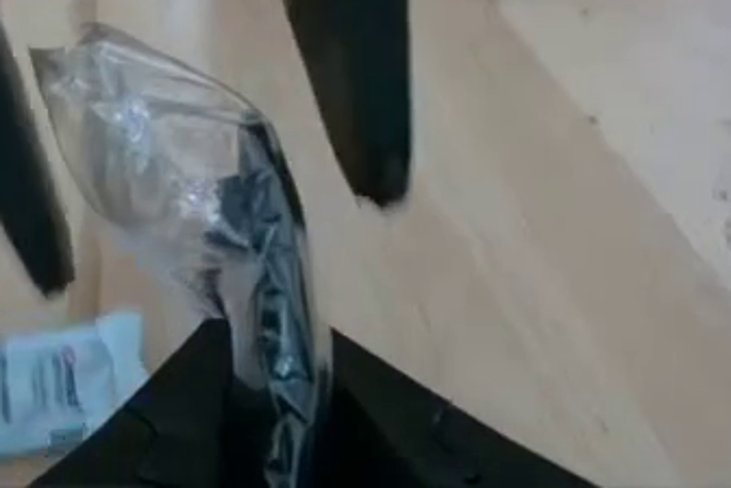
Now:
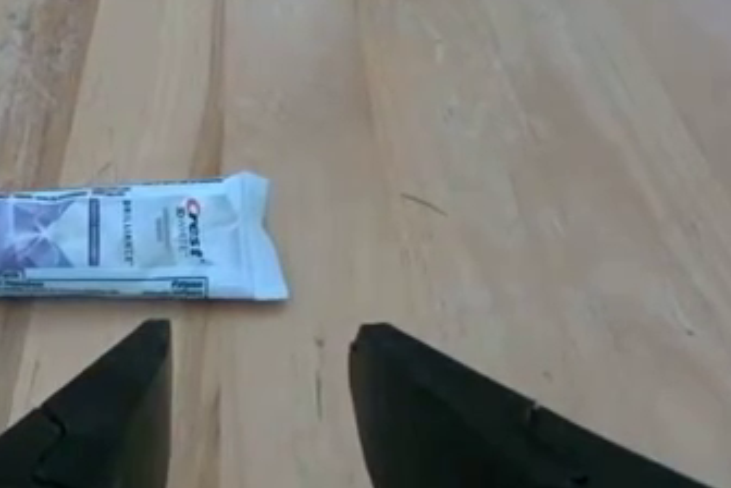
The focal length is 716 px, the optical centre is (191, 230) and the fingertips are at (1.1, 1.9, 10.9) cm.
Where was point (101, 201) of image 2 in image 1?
out of view
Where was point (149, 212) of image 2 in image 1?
[25, 366]
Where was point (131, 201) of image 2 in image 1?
[7, 357]
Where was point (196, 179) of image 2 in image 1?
[72, 324]
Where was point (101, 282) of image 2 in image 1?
out of view
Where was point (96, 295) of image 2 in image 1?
out of view
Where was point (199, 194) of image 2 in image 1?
[74, 341]
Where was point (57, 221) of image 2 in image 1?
out of view
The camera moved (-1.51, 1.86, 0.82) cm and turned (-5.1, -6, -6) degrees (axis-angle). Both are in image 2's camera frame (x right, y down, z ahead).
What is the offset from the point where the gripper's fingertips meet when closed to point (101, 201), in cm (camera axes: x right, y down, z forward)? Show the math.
In image 1: out of view, so can't triangulate
Depth ≈ 17.9 cm
Right of the camera = (x − centre x) × depth ÷ focal length = (101 − 191) × 17.9 ÷ 716 = -2.2 cm
Down from the camera = (y − centre y) × depth ÷ focal length = (201 − 230) × 17.9 ÷ 716 = -0.7 cm
Offset = (right, down, depth) − fingertips = (-2.2, -0.7, 17.9) − (1.1, 1.9, 10.9) = (-3.3, -2.6, 7.0) cm
Between the fingers? no
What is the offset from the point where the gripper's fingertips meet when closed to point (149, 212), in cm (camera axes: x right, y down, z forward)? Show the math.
In image 1: (25, 366)
Lens distortion: small
Without the rotation = (25, 366) rotated by (5.1, 6, 6) degrees = (94, 285)
Shift in y = 285 − 212 = 73 px
Pixels from centre = 285 − 230 = 55 px
Depth = (focal length × move down − pixels from centre × move ahead) ÷ shift = (716 × 1.86 − 55 × 0.82) ÷ 73 = (1331.76 − 45.1) ÷ 73 = 1286.66 ÷ 73 = 17.6 cm
Right of the camera = (x − centre x) × depth ÷ focal length = (149 − 191) × 17.6 ÷ 716 = -1.0 cm
Down from the camera = (y − centre y) × depth ÷ focal length = (212 − 230) × 17.6 ÷ 716 = -0.4 cm
Offset = (right, down, depth) − fingertips = (-1.0, -0.4, 17.6) − (1.1, 1.9, 10.9) = (-2.1, -2.3, 6.7) cm
Between the fingers? no
